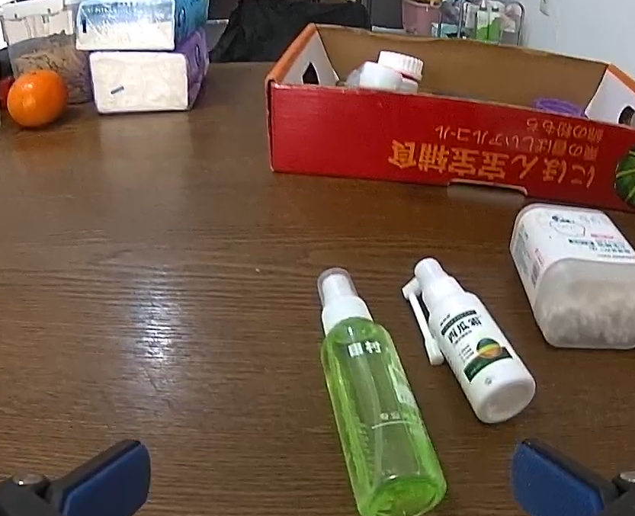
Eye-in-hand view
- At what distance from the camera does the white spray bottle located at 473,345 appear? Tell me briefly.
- The white spray bottle located at 473,345 sits about 235 millimetres away.
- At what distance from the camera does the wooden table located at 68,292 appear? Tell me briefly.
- Roughly 301 millimetres.
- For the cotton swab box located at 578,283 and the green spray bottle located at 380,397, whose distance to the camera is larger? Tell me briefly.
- The cotton swab box is more distant.
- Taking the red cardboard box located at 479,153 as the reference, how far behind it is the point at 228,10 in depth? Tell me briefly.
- 4135 millimetres more distance.
